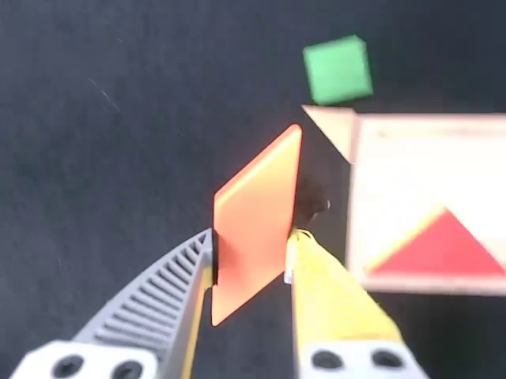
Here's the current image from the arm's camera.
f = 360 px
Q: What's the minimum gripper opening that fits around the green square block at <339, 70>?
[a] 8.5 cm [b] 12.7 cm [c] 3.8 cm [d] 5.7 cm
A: [c]
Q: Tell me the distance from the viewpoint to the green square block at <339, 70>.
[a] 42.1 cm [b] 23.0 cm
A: [b]
